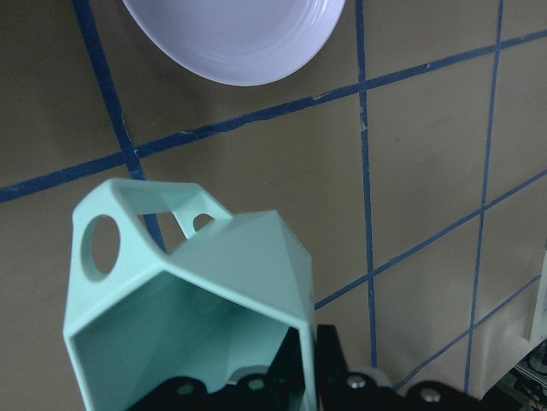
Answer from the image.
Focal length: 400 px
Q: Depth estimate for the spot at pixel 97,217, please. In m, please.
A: Approximately 0.157 metres
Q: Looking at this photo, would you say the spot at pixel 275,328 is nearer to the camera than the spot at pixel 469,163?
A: Yep
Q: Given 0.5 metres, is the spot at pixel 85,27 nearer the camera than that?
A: Yep
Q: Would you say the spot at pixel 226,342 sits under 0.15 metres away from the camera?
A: Nope
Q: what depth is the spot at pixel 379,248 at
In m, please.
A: Approximately 0.504 metres
